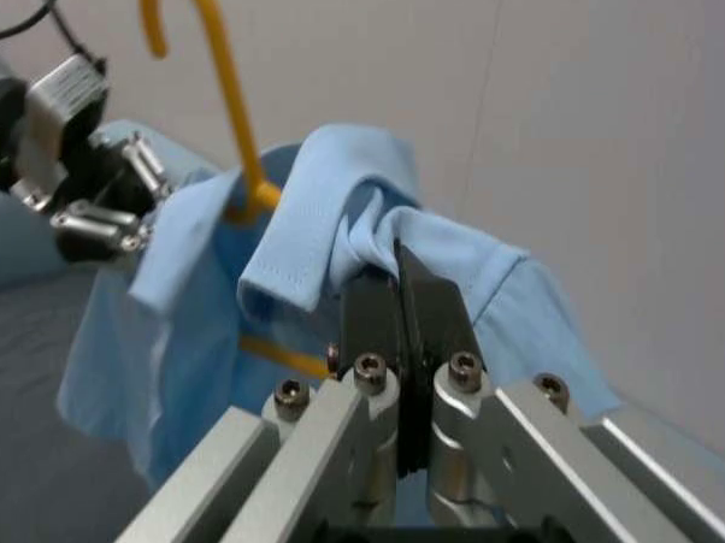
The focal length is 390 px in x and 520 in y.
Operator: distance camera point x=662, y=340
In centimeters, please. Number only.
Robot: 56.1
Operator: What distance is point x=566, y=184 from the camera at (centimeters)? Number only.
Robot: 60.3
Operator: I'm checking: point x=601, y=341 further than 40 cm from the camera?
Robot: yes
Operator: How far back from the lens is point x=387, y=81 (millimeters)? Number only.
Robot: 762
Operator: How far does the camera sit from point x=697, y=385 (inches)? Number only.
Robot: 21.5
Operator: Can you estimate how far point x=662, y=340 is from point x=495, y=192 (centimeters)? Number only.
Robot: 29.1
